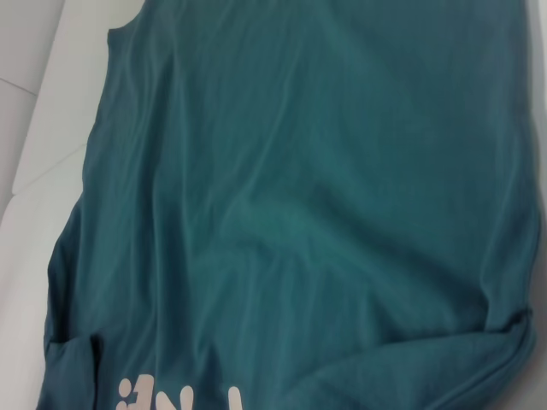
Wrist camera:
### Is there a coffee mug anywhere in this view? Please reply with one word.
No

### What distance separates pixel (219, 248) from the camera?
It's roughly 14.3 in from the lens.

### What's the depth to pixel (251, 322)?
Somewhere near 12.3 in.

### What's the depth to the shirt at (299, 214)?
Maybe 12.3 in.

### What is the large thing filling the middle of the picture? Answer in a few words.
A piece of teal fabric

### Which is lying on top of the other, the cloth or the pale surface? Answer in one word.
Cloth

